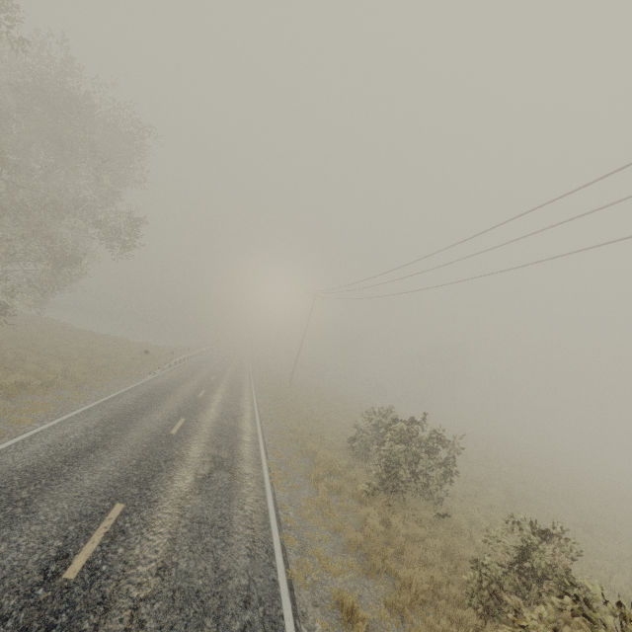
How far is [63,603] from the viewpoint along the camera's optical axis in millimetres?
4531

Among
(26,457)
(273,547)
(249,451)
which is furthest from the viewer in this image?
(249,451)

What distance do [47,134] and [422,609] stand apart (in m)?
25.4

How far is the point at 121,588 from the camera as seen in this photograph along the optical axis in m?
5.05

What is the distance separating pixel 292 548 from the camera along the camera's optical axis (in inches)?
298

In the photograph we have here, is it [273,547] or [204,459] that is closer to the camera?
[273,547]

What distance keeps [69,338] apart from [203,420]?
66.4ft

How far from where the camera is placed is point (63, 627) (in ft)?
13.8

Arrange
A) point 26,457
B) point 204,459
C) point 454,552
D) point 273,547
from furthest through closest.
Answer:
1. point 204,459
2. point 454,552
3. point 26,457
4. point 273,547

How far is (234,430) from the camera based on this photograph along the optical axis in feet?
48.9

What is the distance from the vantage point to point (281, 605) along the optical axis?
571 centimetres

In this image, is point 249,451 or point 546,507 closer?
point 249,451

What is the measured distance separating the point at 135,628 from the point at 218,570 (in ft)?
5.77

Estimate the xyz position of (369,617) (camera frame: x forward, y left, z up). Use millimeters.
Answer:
(6195, -1055, -5915)

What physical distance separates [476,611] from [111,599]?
736 centimetres

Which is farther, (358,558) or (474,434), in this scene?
(474,434)

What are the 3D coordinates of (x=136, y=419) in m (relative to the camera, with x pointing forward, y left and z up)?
(12.69, 7.20, -4.14)

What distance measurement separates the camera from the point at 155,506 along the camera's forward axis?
739 cm

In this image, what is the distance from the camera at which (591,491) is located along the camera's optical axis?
24.5 metres

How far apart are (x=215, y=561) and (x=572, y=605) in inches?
229

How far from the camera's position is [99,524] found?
6273 millimetres

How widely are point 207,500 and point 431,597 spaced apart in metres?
5.92
